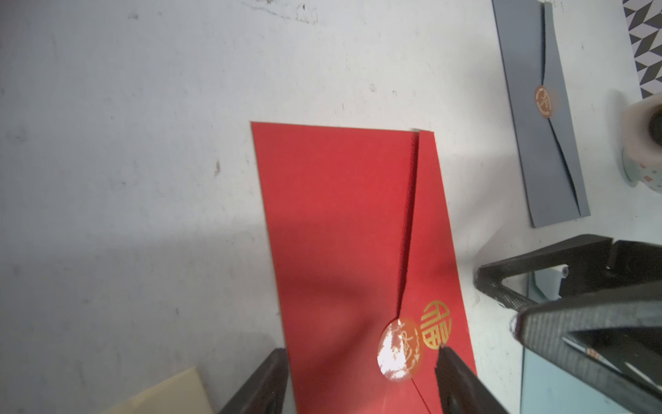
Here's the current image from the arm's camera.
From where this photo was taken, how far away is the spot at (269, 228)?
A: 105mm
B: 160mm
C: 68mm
A

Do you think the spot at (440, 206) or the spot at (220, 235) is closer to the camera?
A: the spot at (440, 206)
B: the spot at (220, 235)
B

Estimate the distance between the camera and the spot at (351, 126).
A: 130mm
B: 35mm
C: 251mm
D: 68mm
A

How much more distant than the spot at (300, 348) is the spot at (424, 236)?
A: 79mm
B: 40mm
B

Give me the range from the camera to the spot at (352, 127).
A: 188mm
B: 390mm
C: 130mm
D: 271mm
C

